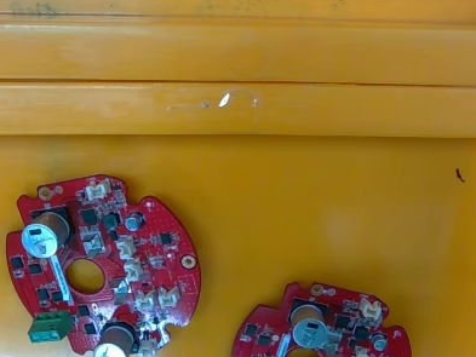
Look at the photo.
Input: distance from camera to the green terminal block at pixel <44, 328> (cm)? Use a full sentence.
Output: The camera sees the green terminal block at pixel <44, 328> at a depth of 22.3 centimeters.
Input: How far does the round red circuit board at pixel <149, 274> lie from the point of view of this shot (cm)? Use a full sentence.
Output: Along the camera's viewing axis, the round red circuit board at pixel <149, 274> is 21.6 centimeters out.
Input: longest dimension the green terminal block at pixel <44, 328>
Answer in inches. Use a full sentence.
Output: In real life, the green terminal block at pixel <44, 328> is about 0.8 inches long.
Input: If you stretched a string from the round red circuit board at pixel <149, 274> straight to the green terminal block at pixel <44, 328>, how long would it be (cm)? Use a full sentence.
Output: The Euclidean distance from the round red circuit board at pixel <149, 274> to the green terminal block at pixel <44, 328> measures 5.7 centimeters.
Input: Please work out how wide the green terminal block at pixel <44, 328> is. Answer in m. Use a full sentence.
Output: From the image, the width of the green terminal block at pixel <44, 328> is estimated at 0.014 meters.
